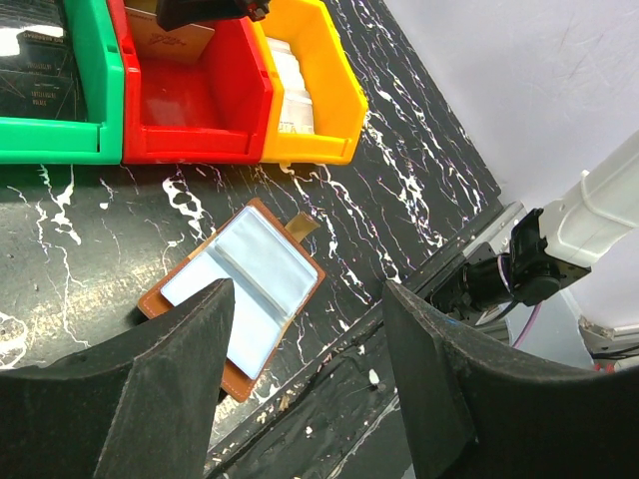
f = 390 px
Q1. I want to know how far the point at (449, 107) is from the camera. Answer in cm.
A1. The depth is 71.9 cm.

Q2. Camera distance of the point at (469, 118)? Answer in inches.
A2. Approximately 28.3 in.

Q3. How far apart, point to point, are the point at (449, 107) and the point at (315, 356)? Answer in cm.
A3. roughly 56.6 cm

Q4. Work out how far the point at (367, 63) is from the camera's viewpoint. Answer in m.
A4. 0.603 m, roughly.

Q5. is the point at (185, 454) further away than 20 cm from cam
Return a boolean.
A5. False

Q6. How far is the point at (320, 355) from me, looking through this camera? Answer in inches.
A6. Approximately 14.3 in.

